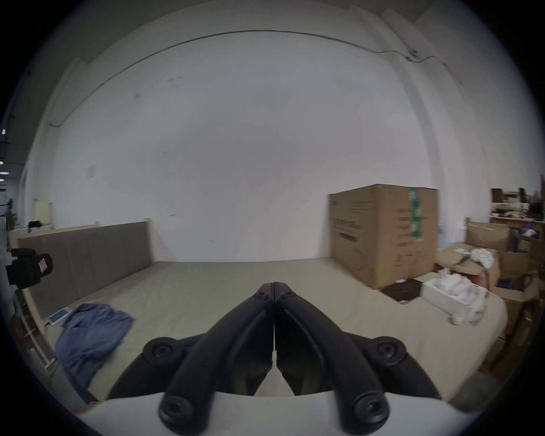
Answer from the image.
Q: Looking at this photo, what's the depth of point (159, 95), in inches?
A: around 25 in
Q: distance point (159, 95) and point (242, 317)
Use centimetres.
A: around 118 cm
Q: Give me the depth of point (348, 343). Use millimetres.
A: around 47 mm
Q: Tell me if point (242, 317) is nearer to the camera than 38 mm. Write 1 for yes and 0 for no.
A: 0
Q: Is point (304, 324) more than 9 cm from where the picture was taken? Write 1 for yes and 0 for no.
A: 0
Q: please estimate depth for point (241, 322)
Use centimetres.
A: around 6 cm
